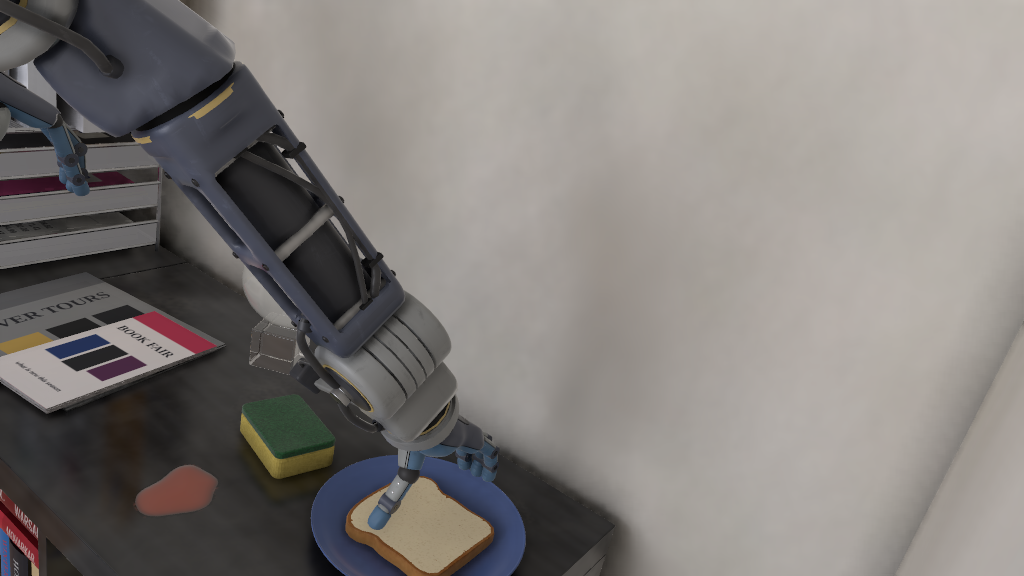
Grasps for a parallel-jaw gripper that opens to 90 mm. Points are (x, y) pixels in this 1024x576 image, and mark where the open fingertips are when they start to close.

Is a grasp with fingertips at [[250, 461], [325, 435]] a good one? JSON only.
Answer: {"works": true}

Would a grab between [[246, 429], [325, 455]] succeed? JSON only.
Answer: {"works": false, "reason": "too_narrow"}

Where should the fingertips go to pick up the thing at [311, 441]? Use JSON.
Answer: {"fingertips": [[262, 475], [336, 448]]}

